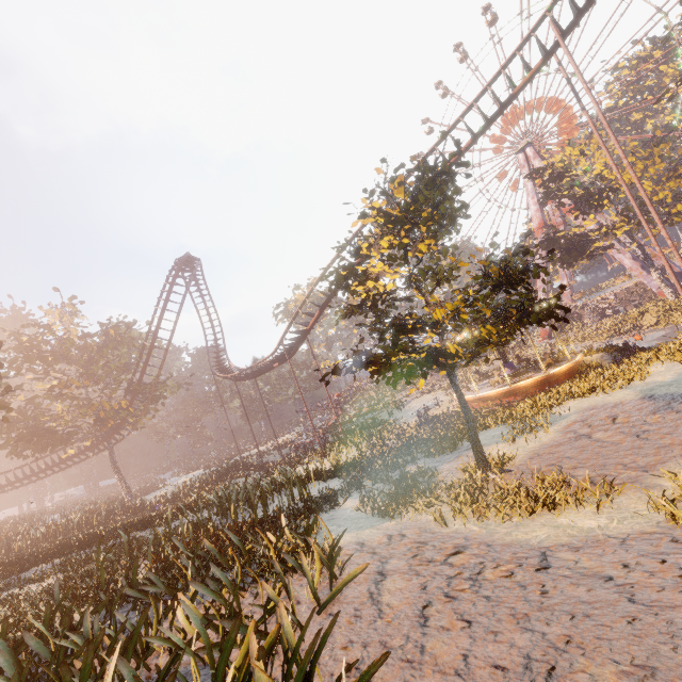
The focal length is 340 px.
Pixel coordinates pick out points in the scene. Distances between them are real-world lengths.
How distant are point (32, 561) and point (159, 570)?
12.4 meters

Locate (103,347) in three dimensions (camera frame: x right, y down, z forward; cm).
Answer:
(-2240, 65, 3222)

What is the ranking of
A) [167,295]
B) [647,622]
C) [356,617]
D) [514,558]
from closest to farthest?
1. [647,622]
2. [356,617]
3. [514,558]
4. [167,295]

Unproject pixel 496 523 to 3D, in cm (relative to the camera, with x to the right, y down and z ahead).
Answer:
(266, 314, 586)

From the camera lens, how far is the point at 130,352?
3750cm

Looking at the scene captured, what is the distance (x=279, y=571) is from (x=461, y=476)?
6.18 m

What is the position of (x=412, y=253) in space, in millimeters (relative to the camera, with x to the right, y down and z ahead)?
(1612, -1970, 7641)

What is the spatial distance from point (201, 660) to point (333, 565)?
1.65 metres

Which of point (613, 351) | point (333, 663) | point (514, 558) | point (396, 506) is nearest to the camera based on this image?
point (333, 663)

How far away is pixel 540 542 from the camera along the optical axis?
4.71 meters

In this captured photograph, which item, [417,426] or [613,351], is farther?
[417,426]

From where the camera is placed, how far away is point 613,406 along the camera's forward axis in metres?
10.0

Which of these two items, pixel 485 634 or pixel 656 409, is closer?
pixel 485 634

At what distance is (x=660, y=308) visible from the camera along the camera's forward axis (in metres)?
31.4

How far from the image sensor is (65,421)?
27.7 metres

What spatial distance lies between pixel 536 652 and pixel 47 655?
5.21 m

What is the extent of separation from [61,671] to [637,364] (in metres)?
17.1

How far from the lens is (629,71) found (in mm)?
57938

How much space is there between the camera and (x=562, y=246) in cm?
3428

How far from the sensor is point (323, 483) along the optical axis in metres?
13.6

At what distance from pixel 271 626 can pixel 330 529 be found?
379 cm

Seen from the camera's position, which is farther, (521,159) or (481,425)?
(521,159)

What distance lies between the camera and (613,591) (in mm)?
3068
